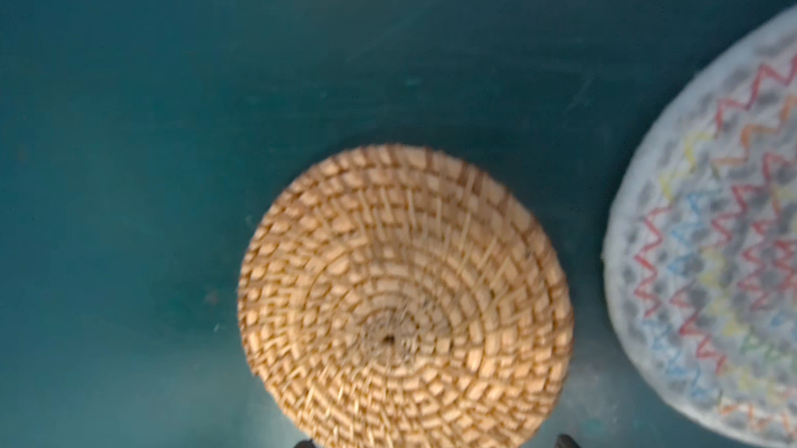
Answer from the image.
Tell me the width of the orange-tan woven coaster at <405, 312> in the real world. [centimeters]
Around 10.4 centimeters
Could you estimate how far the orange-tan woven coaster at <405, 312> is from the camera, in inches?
Around 4.1 inches
